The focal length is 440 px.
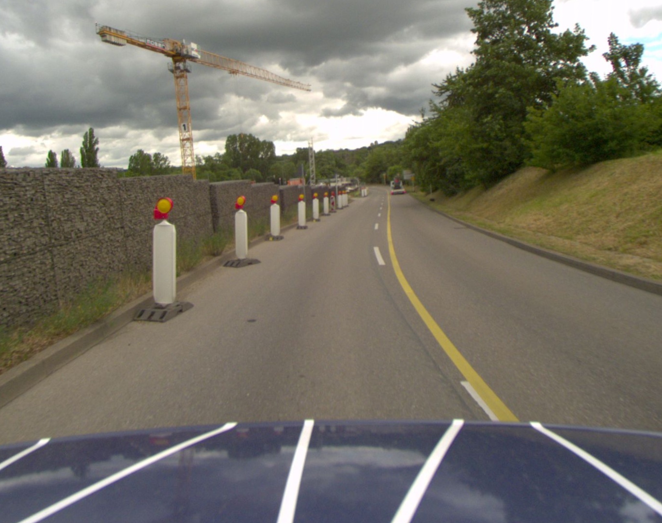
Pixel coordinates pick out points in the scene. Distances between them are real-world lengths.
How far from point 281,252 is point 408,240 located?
4.52 meters

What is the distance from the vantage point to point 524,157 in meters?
25.6

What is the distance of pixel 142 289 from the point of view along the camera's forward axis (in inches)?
282

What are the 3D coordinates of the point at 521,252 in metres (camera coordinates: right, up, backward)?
(4.81, 0.29, -11.52)

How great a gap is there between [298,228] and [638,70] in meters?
17.5

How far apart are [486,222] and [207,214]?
1264cm

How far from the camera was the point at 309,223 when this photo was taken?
2310 centimetres

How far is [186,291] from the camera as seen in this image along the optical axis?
7.70m

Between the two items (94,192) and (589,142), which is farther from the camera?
(589,142)

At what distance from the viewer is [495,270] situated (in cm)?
953

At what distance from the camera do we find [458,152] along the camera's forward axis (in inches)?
1093

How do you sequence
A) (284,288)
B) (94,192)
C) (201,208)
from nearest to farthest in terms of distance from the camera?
1. (94,192)
2. (284,288)
3. (201,208)

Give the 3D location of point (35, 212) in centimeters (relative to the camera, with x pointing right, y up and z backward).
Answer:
(-367, 61, -526)

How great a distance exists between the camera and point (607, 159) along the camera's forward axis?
18453 millimetres

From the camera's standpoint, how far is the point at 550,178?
70.4 ft

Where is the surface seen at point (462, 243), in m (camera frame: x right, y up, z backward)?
(3.98, 0.61, -13.75)

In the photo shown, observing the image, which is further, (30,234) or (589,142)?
(589,142)

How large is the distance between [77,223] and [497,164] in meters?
25.0

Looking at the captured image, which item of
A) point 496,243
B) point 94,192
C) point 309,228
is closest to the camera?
point 94,192

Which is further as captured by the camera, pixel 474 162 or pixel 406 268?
pixel 474 162

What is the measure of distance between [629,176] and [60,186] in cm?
1586

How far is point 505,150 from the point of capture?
25.8 metres

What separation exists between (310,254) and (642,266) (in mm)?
7211
